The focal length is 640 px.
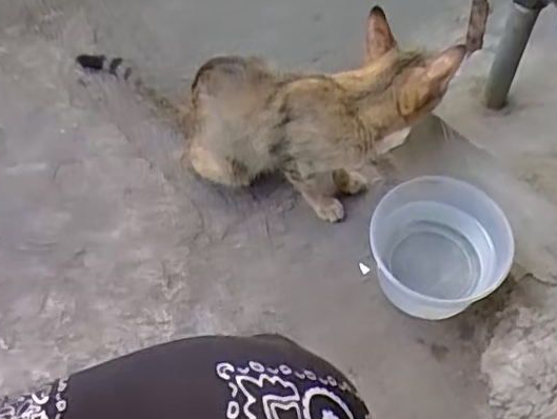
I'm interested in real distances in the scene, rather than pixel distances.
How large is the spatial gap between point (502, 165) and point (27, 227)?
21.60 inches

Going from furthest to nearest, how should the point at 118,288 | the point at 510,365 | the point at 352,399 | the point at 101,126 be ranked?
the point at 101,126
the point at 118,288
the point at 510,365
the point at 352,399

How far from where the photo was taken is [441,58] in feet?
1.950

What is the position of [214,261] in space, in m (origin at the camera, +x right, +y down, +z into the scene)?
(-0.075, 0.061, 0.743)

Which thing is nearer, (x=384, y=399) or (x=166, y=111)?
(x=384, y=399)

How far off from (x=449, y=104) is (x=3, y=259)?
0.552 meters

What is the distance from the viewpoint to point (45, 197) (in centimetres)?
83.3

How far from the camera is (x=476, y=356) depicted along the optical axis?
685 millimetres

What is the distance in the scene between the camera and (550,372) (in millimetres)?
618

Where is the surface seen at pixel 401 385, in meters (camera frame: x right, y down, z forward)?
(0.129, 0.185, 0.666)

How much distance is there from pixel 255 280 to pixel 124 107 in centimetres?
32.4

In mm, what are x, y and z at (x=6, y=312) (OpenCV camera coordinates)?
(-302, 114, 712)

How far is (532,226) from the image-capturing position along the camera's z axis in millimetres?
696

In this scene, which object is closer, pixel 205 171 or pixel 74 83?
pixel 205 171

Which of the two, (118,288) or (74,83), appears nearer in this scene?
(118,288)

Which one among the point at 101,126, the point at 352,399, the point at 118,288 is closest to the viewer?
the point at 352,399

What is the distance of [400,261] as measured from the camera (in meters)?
0.725

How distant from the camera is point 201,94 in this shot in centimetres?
72.3

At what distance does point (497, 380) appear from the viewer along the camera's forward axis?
2.144 feet

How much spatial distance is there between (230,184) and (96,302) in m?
0.205

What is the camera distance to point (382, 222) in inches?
27.94

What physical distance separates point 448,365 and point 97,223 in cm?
43.5

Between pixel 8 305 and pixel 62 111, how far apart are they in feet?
0.993
